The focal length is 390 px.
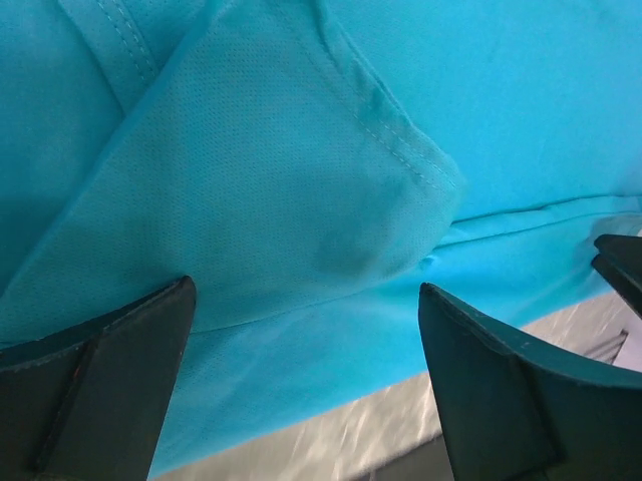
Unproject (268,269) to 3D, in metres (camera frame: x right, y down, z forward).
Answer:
(-0.021, 0.011, 0.163)

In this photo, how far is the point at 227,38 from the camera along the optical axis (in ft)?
0.40

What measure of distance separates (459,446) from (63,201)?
0.437ft

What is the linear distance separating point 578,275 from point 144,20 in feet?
1.35

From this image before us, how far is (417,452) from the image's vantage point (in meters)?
0.35

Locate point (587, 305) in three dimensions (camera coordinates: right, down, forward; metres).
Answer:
(0.318, 0.074, 0.462)

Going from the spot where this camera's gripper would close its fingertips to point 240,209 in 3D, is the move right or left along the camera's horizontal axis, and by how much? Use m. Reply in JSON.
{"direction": "left", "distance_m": 0.024}

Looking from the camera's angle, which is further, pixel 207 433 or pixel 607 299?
pixel 607 299

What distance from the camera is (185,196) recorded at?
0.13 m

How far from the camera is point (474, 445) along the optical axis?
9.4cm

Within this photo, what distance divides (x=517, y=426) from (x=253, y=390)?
14.3cm

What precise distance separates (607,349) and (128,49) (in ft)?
2.50

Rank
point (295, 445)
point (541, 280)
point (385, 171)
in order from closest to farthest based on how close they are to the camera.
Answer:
point (385, 171), point (295, 445), point (541, 280)

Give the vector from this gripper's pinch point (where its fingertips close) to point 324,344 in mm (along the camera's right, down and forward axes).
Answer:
(9, 36, 60)

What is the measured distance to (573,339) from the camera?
1.606 feet

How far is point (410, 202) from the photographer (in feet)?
0.63

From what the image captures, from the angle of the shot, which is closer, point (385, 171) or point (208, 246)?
point (208, 246)

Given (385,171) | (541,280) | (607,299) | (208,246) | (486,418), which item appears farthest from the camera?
(607,299)

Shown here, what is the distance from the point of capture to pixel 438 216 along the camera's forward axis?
0.21 m

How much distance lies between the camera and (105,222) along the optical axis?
124 millimetres

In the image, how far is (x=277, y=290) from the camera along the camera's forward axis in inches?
6.71

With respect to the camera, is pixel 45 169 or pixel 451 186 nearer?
pixel 45 169

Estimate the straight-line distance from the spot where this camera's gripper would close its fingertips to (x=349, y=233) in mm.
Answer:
41

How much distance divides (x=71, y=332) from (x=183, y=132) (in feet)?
0.22

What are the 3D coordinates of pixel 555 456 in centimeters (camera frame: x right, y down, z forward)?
(4.0, 3.6, 6.5)

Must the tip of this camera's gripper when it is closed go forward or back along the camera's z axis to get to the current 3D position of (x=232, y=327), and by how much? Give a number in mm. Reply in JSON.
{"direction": "forward", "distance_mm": 21}

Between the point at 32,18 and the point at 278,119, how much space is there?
0.07 meters
